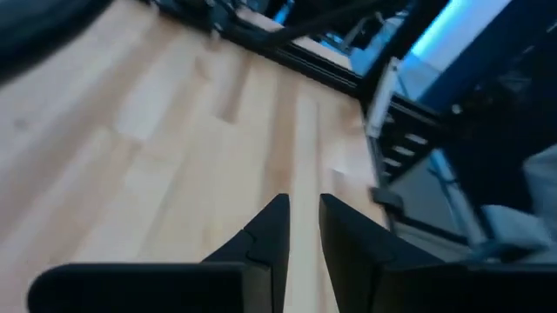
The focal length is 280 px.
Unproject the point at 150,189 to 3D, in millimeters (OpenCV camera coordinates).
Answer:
(-126, 29, 272)

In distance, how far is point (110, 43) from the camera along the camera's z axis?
1.244 ft

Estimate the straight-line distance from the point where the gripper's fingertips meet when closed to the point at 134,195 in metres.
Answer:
0.212

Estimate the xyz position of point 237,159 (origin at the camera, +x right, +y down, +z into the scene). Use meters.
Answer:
(-0.053, 0.000, 0.343)

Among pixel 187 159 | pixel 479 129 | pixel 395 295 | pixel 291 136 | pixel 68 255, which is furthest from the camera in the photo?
pixel 479 129

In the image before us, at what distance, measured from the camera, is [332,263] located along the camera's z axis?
0.089 metres

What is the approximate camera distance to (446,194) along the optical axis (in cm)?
221.8

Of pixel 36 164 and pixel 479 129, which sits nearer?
pixel 36 164

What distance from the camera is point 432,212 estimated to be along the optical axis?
6.495 feet

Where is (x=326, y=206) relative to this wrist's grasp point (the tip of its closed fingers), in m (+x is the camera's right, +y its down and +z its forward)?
(0.005, -0.003, -0.015)

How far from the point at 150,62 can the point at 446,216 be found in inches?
86.66

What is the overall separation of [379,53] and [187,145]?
1.348 ft

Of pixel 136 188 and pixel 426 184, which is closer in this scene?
pixel 136 188

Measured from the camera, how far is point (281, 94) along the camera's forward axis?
47.9 cm

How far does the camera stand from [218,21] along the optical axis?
49.4 centimetres

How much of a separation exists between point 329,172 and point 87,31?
1.250 ft

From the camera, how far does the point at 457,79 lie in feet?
8.575

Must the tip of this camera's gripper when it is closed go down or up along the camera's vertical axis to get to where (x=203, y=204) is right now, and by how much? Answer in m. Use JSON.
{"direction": "down", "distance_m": 0.027}

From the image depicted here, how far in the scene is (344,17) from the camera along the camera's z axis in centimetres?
48.2

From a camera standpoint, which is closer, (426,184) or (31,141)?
(31,141)

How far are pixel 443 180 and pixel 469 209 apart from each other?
0.311m

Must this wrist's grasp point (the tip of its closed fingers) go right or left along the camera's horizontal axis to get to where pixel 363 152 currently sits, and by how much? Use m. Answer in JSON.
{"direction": "right", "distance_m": 0.128}

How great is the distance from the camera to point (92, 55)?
0.352m

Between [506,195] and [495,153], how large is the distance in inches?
13.04

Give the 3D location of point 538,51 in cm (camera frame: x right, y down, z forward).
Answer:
(181.6, -75.9, 196.7)

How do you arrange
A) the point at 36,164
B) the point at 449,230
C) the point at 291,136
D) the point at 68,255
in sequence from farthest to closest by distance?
the point at 449,230, the point at 291,136, the point at 36,164, the point at 68,255

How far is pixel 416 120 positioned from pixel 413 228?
139.2 centimetres
